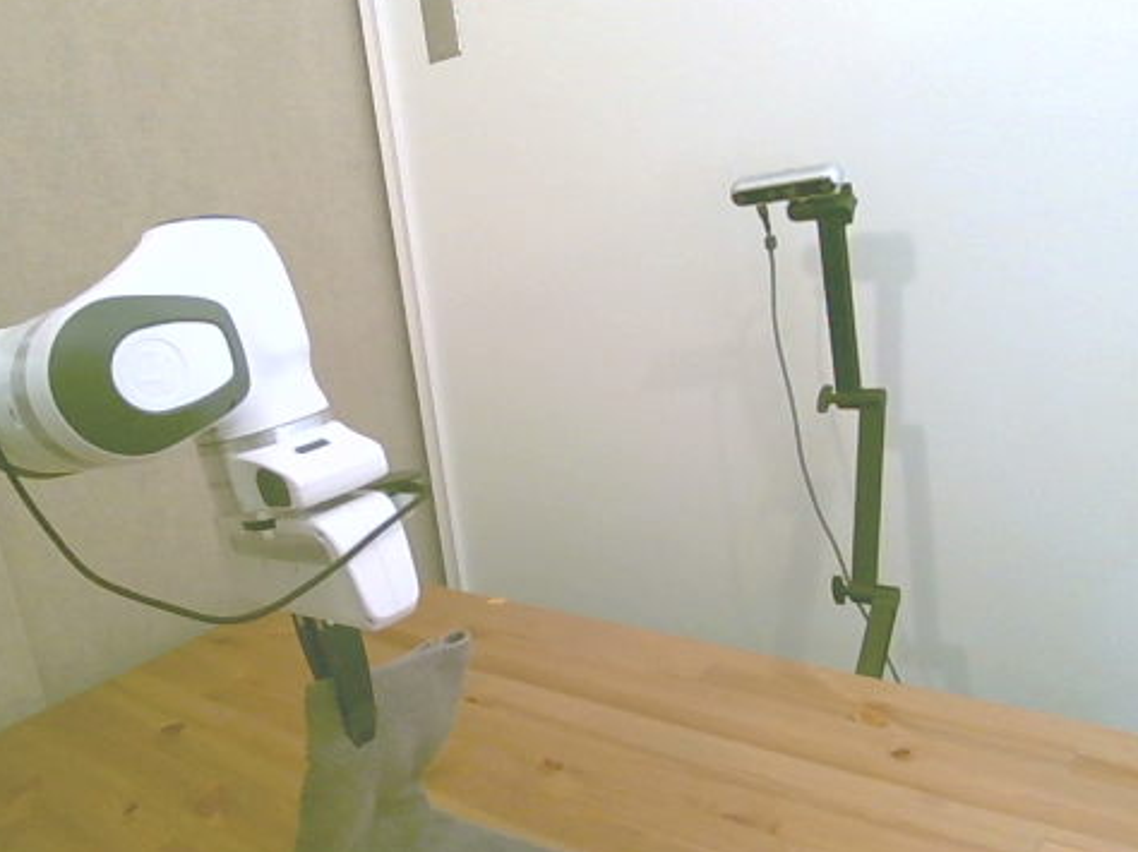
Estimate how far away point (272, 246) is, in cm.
57.3
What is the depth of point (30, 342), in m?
0.496
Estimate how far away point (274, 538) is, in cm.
61.0
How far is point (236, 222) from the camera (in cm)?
55.5
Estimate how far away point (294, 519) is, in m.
0.549
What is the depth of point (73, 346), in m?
0.476
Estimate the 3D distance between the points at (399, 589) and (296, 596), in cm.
9.6
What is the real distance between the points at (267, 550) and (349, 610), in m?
0.099
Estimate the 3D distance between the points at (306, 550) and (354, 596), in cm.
5.6
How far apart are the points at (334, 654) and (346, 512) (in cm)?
12.1
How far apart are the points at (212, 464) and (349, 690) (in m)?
0.173
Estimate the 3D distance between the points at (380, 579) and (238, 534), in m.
0.163
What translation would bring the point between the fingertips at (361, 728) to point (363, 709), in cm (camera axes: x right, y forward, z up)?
0.3, -1.0, 1.6
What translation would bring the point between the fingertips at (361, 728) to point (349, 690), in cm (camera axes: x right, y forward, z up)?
-0.5, -2.1, 3.1
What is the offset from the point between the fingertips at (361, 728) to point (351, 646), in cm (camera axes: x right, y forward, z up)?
-0.3, -2.5, 6.0
